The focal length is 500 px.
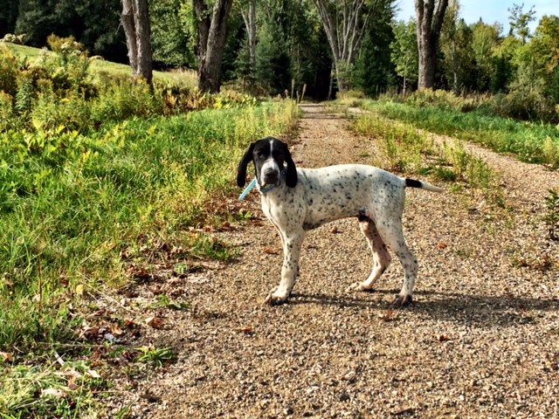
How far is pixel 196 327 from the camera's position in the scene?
3.71 m

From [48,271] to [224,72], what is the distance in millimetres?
46559

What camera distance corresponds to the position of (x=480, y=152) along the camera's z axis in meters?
11.2

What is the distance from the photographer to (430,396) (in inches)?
113

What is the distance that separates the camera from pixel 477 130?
540 inches

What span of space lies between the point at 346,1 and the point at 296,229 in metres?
43.5

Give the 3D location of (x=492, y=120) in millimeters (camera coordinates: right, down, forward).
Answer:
(6503, -2711, 15273)

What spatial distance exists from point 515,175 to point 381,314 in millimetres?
6147

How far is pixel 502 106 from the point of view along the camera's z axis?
66.5ft

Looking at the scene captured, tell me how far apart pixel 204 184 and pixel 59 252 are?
2.64 metres

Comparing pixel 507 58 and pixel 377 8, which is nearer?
pixel 377 8

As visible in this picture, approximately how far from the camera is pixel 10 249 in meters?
4.29

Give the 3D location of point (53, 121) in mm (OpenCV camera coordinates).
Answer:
(-4040, -1571, 8938)

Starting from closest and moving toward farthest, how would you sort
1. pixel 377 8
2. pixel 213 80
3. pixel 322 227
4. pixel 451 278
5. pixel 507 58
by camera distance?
1. pixel 451 278
2. pixel 322 227
3. pixel 213 80
4. pixel 377 8
5. pixel 507 58

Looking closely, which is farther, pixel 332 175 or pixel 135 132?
pixel 135 132

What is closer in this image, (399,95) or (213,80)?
(213,80)

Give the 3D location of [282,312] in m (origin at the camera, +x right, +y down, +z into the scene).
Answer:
(0.02, 0.81, 3.97)

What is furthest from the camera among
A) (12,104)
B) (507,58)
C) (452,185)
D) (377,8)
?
(507,58)

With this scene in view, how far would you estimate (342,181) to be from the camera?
4117 millimetres

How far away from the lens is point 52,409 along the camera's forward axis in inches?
104

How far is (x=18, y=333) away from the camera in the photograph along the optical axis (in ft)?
10.3

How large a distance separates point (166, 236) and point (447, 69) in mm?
62728

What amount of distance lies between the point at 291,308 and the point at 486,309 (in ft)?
5.10
